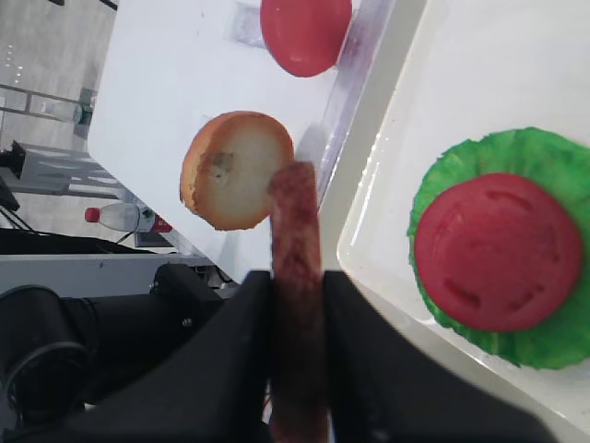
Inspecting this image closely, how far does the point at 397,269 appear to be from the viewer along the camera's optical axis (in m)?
0.31

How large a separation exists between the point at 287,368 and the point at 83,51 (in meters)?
3.11

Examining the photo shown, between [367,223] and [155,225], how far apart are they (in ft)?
2.75

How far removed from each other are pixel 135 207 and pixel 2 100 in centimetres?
299.6

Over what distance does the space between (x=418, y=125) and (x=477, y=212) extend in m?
0.09

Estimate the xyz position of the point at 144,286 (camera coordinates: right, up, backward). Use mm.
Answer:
(-339, -174, -997)

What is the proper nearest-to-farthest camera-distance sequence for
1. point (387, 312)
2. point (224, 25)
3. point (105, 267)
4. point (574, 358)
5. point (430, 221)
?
1. point (574, 358)
2. point (430, 221)
3. point (387, 312)
4. point (224, 25)
5. point (105, 267)

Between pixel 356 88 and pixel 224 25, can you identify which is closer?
pixel 356 88

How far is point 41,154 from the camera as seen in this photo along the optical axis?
3.554 feet

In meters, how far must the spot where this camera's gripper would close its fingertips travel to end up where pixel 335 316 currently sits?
0.03

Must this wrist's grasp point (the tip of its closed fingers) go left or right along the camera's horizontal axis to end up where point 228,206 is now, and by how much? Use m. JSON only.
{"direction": "left", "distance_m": 0.051}

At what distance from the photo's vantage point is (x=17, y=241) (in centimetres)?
113.0

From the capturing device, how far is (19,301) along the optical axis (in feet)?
1.23

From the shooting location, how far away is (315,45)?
1.033 ft

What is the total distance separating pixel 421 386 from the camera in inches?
2.62

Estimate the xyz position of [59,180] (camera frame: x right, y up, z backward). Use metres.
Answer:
(-0.622, 0.071, -1.184)

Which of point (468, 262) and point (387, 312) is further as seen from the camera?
point (387, 312)

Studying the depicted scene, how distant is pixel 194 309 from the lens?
44.7cm

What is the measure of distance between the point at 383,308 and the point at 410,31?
190mm

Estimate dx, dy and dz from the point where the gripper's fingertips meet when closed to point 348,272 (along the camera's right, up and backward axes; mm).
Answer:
(38, -24, -213)

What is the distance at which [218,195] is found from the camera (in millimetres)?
326

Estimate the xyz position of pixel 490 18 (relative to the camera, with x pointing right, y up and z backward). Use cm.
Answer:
(11.8, 11.5, -27.6)

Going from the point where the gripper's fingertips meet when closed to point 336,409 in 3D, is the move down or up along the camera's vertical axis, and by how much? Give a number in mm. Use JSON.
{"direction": "down", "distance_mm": 18}

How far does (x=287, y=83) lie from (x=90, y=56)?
8.915 ft

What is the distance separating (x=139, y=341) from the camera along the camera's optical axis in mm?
414

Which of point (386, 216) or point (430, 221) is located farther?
point (386, 216)

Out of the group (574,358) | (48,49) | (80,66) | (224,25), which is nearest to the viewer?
(574,358)
